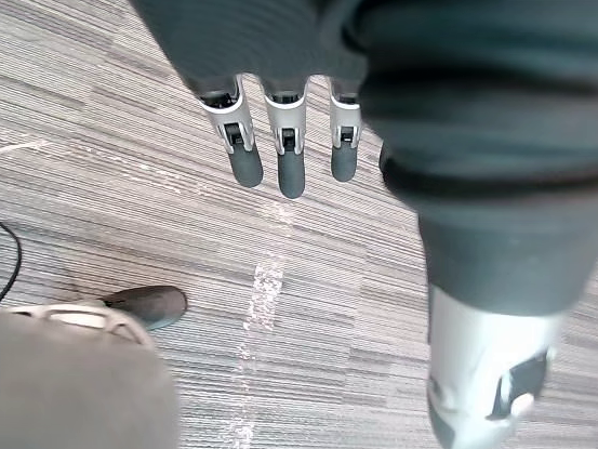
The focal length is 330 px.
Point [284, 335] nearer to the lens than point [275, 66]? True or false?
False
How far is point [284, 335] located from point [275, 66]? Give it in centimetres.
56.3 centimetres
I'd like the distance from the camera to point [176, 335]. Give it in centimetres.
52.7 centimetres
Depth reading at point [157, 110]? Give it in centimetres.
55.8 centimetres
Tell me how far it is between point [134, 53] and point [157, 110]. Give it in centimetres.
10.0 centimetres
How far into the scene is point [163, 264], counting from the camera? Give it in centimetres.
53.2 centimetres
